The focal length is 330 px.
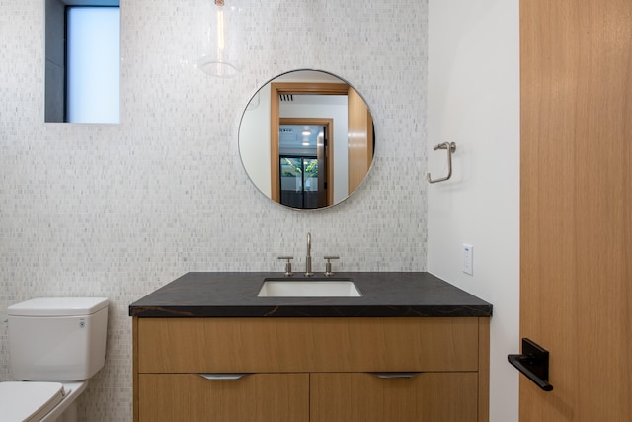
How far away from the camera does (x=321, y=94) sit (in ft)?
5.59

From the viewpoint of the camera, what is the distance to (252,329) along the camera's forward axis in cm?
110

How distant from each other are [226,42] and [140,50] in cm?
45

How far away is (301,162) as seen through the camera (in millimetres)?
1705

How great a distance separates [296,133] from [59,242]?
1.31m

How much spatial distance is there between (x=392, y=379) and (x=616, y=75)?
99 cm

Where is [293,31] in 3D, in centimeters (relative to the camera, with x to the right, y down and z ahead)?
(-11, -93, 169)

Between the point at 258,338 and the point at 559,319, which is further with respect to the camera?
the point at 258,338

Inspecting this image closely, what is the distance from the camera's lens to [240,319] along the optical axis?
1.10 meters

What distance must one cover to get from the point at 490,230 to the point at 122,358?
1.79 metres

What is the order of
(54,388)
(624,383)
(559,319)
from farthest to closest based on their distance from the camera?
(54,388) > (559,319) > (624,383)

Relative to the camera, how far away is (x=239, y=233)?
1692 mm

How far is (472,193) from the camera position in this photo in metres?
1.24

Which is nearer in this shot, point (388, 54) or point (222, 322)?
point (222, 322)

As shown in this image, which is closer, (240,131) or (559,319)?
(559,319)

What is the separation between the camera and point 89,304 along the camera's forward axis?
156 centimetres

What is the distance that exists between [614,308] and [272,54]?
5.48 feet

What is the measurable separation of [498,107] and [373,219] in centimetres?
80

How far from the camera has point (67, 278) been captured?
1653 millimetres

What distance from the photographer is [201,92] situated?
5.51 ft

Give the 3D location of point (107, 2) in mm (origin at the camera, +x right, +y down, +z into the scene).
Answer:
(-1083, -1081, 1706)

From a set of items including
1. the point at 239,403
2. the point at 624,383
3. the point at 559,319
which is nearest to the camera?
the point at 624,383

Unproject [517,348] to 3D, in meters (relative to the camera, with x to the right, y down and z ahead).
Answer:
(0.59, 0.40, 0.97)
